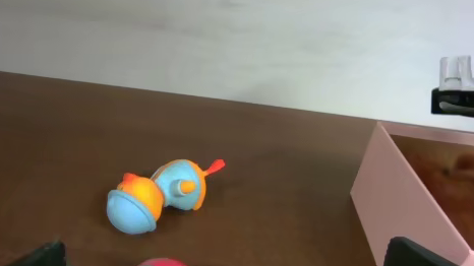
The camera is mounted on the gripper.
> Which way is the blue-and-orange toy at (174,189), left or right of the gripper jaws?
left
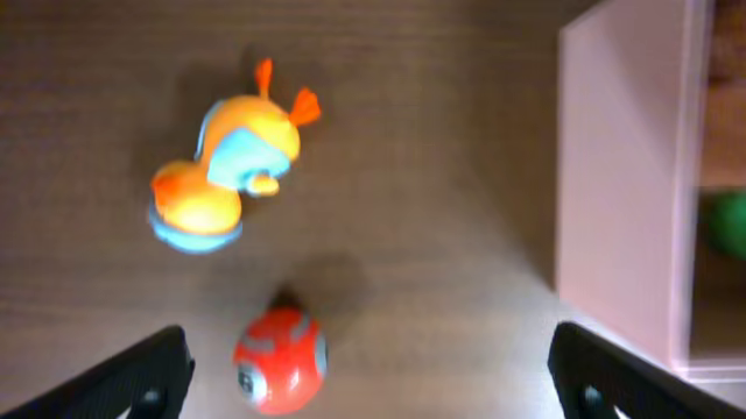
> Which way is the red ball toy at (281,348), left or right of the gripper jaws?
left
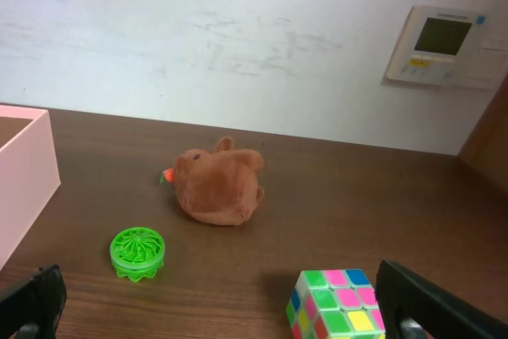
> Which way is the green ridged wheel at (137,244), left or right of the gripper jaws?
left
